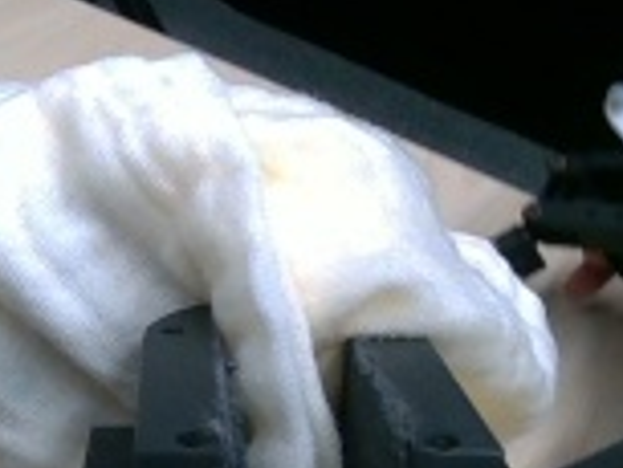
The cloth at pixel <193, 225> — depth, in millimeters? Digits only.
99

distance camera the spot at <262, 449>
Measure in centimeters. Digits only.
9.2

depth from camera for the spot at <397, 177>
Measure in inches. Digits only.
4.3

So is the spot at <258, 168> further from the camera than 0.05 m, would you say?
yes

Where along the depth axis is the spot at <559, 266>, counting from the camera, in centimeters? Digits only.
41.1

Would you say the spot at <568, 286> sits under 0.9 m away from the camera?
yes

